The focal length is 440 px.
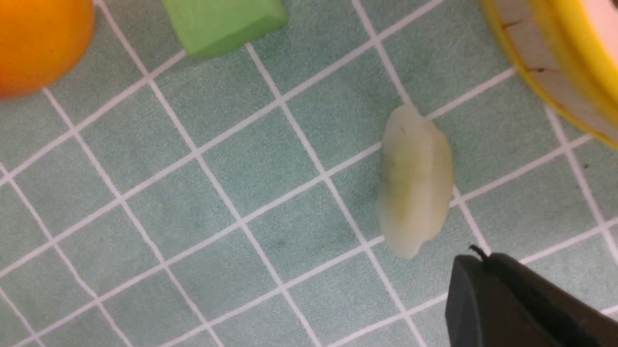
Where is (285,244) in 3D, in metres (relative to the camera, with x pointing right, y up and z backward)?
(-0.013, -0.033, -0.221)

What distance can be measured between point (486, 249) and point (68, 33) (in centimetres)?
20.2

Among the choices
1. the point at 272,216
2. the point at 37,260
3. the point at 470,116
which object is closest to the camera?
the point at 470,116

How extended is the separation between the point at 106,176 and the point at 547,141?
211mm

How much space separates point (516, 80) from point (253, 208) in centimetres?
13.3

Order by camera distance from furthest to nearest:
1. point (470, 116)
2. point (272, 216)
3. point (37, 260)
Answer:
point (37, 260) > point (272, 216) > point (470, 116)

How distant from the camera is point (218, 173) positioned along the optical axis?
0.216 meters

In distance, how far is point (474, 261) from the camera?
0.109 m

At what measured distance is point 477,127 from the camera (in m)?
0.193

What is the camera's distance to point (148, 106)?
21.2cm

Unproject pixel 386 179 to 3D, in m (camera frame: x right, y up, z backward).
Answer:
(0.035, 0.000, -0.201)

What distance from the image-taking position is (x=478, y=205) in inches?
7.95

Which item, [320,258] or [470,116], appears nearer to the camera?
[470,116]

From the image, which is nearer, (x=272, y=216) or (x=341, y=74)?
(x=341, y=74)

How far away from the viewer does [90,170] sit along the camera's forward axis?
0.740 ft

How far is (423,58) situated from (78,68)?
0.163 metres

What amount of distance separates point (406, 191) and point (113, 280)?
166mm

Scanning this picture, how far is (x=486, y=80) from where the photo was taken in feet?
0.614

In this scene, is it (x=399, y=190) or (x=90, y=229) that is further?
(x=90, y=229)

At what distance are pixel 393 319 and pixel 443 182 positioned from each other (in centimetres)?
7.8

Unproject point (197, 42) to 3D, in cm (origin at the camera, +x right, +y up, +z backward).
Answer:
(-4.4, 5.3, -16.8)

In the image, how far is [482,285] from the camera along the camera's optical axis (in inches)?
3.88

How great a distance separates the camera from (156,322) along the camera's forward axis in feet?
0.801
